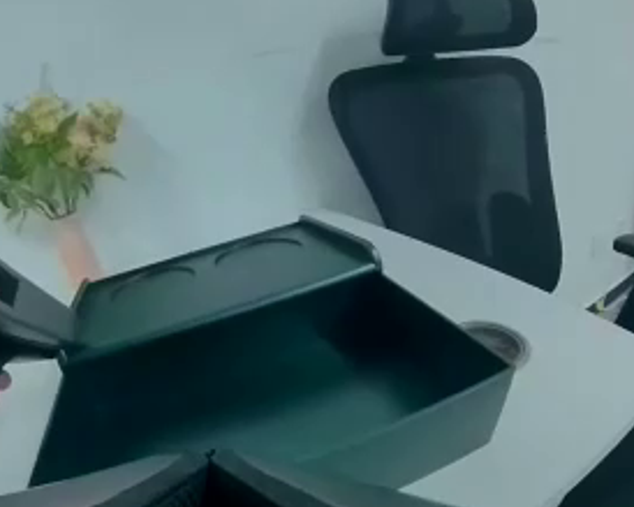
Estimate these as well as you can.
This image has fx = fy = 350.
Q: From this vantage point, how far off is point [311, 329]? No need to be exact.
A: 26 cm
Q: What distance is there between the black office chair seen at [452, 121] and the drawer seen at [389, 359]? No need to be exact.
A: 58 cm
Q: hey which is further back, the black office chair seen at [452, 121] or the drawer seen at [389, 359]
A: the black office chair
Q: What is the true 3D distance from point [334, 309] to point [167, 163]? No need to be exact.
A: 45 cm
Q: Which is closer to where the photo was taken from, point [438, 188] or point [334, 309]?
A: point [334, 309]
